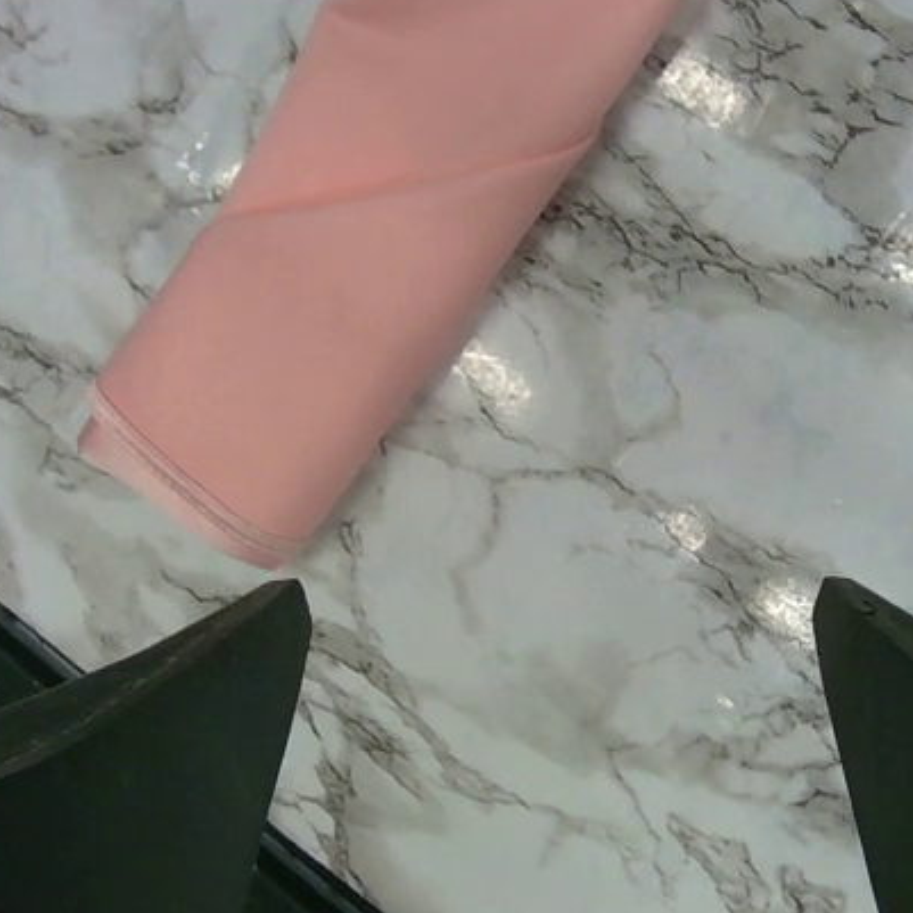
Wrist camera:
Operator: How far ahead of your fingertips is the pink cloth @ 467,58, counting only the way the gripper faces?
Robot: around 16.4 centimeters
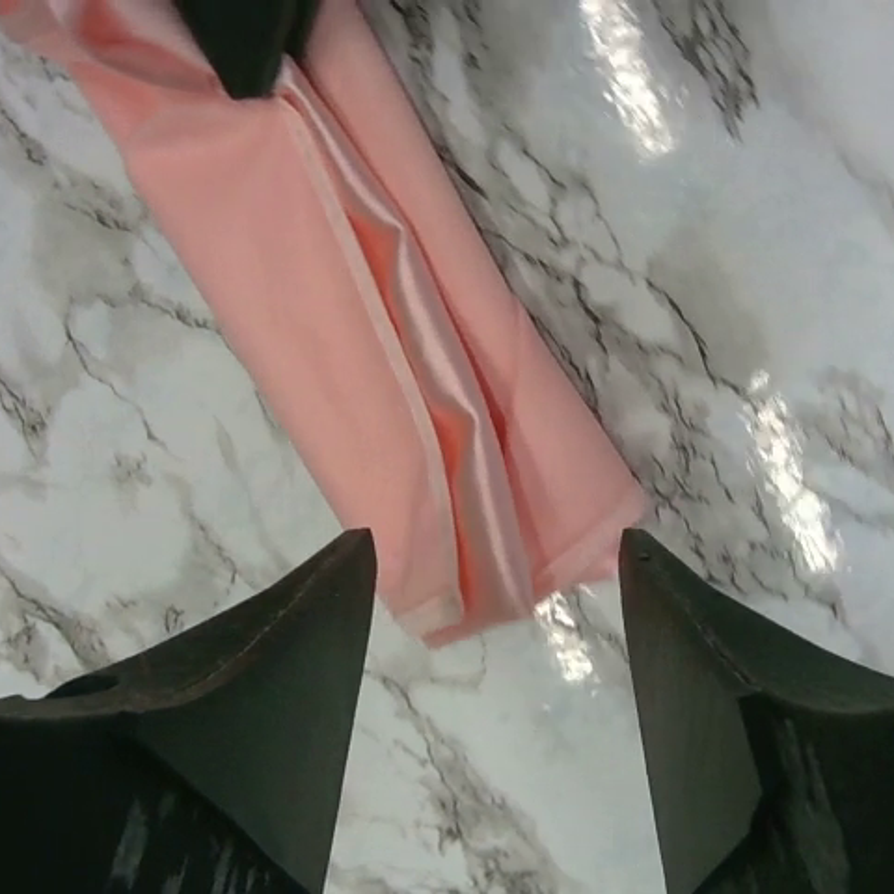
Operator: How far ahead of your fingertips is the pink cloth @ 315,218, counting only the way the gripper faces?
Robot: around 11.2 centimeters
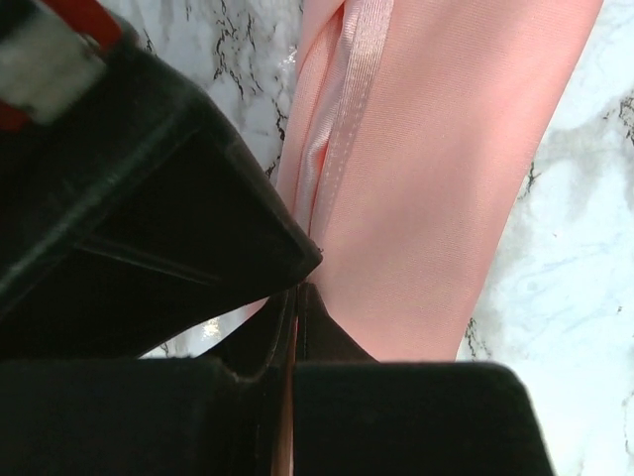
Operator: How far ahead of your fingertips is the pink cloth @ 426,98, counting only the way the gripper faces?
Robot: around 3.8 centimeters
